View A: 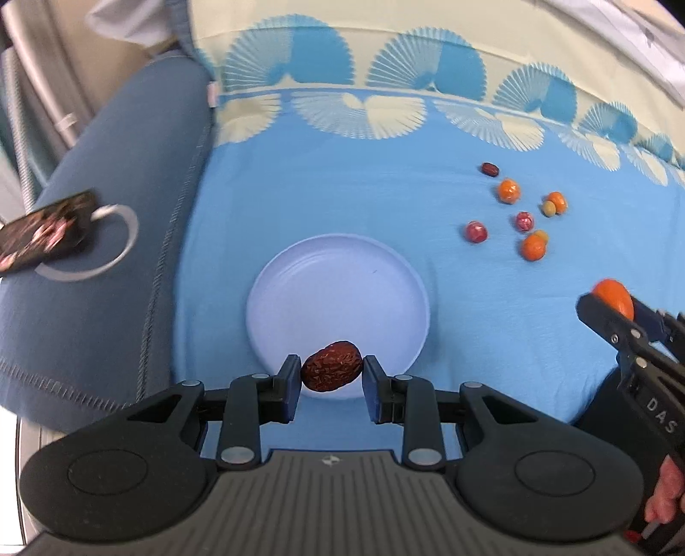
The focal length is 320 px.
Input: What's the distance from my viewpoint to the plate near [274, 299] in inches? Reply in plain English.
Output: The range from the camera to the plate near [274, 299] is 14.5 inches.
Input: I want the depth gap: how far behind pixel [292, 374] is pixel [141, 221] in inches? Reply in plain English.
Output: The range offset of pixel [141, 221] beyond pixel [292, 374] is 7.8 inches.
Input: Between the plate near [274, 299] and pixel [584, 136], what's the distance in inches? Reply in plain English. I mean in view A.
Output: The real-world distance between the plate near [274, 299] and pixel [584, 136] is approximately 34.5 inches.
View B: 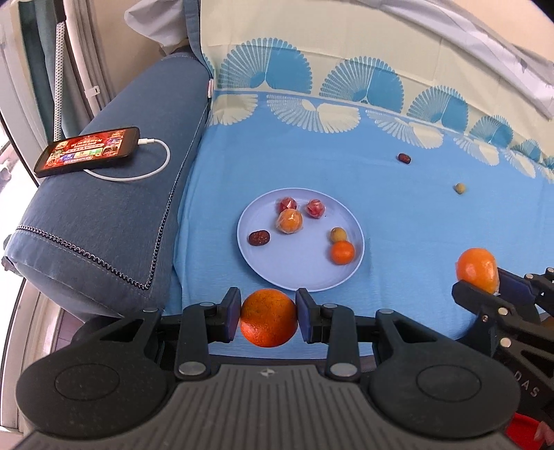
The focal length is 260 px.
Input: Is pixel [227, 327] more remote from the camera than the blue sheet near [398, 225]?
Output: nope
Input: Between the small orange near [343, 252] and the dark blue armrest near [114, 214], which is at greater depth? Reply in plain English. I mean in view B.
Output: Seen from the camera, of the small orange near [343, 252] and the dark blue armrest near [114, 214] the further one is the small orange.
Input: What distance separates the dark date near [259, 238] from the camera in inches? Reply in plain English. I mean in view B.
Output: The dark date near [259, 238] lies at roughly 15.4 inches from the camera.
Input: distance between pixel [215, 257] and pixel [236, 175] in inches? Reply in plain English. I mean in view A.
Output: The Euclidean distance from pixel [215, 257] to pixel [236, 175] measures 6.6 inches.
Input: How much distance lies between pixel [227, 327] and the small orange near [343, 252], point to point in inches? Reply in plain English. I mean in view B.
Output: The small orange near [343, 252] lies at a distance from pixel [227, 327] of about 12.0 inches.
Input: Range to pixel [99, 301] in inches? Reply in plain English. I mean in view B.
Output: As far as I can tell, pixel [99, 301] is 8.8 inches from the camera.
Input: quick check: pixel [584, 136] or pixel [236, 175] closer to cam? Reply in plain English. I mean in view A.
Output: Comparing how far pixel [584, 136] and pixel [236, 175] are from the camera, the nearer is pixel [236, 175].
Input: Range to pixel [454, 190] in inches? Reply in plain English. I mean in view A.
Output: Pixel [454, 190] lies at roughly 18.5 inches from the camera.
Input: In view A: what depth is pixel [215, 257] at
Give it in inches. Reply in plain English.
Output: The distance from the camera to pixel [215, 257] comes out to 15.8 inches.
